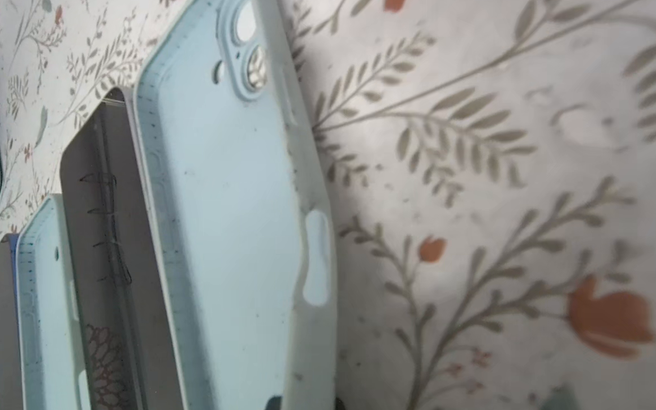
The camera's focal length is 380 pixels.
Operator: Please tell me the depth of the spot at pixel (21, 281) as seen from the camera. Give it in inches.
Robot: 8.7
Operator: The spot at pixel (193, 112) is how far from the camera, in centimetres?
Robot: 13.5
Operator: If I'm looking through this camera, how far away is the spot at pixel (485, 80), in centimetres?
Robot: 8.2
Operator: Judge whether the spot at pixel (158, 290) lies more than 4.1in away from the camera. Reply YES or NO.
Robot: YES.
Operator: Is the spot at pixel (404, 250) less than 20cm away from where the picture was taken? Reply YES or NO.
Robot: YES.
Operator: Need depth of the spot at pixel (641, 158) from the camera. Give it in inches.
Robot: 2.6
